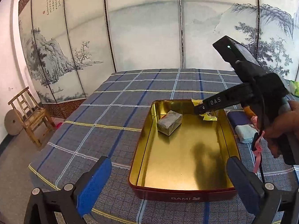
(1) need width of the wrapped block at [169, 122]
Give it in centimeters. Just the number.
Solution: 4.2
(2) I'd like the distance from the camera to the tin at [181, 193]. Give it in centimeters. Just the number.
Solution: 16.9
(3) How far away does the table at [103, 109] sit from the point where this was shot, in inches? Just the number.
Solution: 17.1
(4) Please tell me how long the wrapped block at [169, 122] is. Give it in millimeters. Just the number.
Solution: 65
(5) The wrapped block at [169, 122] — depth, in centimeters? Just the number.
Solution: 31.3
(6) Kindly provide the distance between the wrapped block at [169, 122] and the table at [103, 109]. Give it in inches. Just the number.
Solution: 10.3
